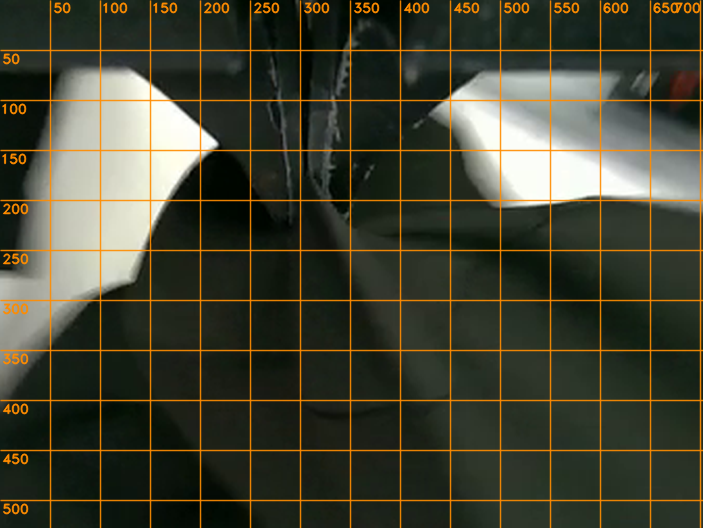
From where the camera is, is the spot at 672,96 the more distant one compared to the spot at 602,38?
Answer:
yes
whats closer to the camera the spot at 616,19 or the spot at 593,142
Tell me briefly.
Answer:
I'd say the spot at 616,19.
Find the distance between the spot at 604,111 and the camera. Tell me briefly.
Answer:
The depth is 25.7 in.
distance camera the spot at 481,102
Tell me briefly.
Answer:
Its depth is about 23.5 in.
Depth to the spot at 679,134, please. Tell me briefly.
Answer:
About 26.5 in from the camera.
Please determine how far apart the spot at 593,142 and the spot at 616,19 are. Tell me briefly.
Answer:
Roughly 25.7 in.
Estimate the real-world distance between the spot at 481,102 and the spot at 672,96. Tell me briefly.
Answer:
About 7.1 in, straight-line.
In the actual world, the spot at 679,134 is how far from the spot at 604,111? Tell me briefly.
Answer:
I'd say 2.8 in.
